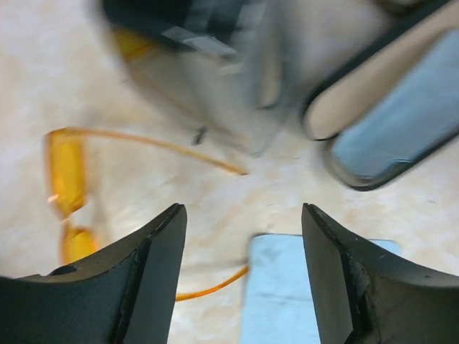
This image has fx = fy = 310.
the blue cloth at pixel (456, 82) lateral offset from the fingertips (inches): right 6.5
TCP approach offset of the blue cloth at pixel (456, 82) (inches): 4.9
